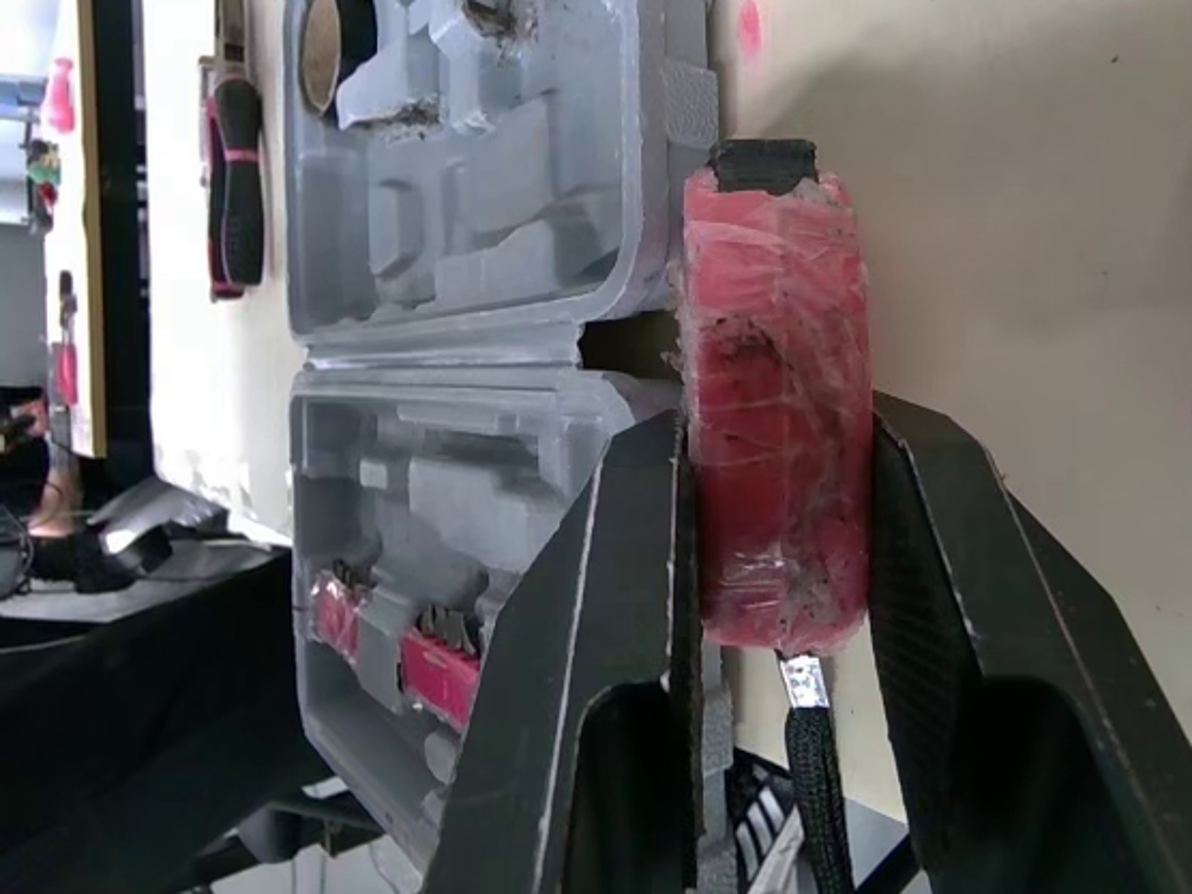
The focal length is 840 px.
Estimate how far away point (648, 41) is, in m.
0.127
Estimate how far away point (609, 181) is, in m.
0.160
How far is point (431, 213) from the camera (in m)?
0.222
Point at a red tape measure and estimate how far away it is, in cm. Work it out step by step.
Position in the image: (777, 356)
Edges: (765, 192), (793, 652)
Span in the image = sqrt((793 - 765)**2 + (652 - 192)**2) = 461 px
Real span ~ 4.5 cm
Depth = focal length * real span / span in the image = 840 * 4.5 / 461 = 8.2 cm
